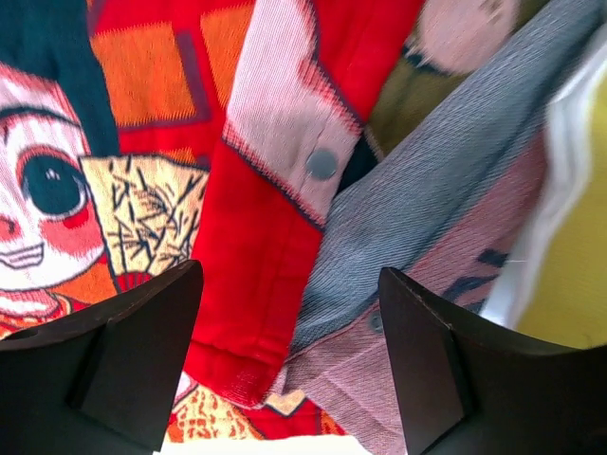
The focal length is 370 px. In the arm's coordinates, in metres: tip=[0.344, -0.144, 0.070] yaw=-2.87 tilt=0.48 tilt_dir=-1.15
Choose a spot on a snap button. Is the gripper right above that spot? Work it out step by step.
Snap button: at (321, 164)
Spot straight below the gripper: (297, 235)
Gap right in the image ≈ 0.012 m
Gap up in the image ≈ 0.034 m
Image right, in the arm's axes = (cos(yaw), sin(yaw)) = (cos(-2.87), sin(-2.87)) = (-0.963, -0.268)
Image up, in the arm's axes = (-sin(yaw), cos(yaw)) = (0.268, -0.963)
Move = gap right × image right + gap up × image up = 0.012 × (-0.963, -0.268) + 0.034 × (0.268, -0.963) = (-0.002, -0.036) m
New position = tip + move = (0.344, -0.144) + (-0.002, -0.036) = (0.342, -0.180) m
Length of the move = √((-0.002)² + (-0.036)²) = 0.036 m
Lined up (within 0.02 m)? 0.036 ≥ 0.02, so no
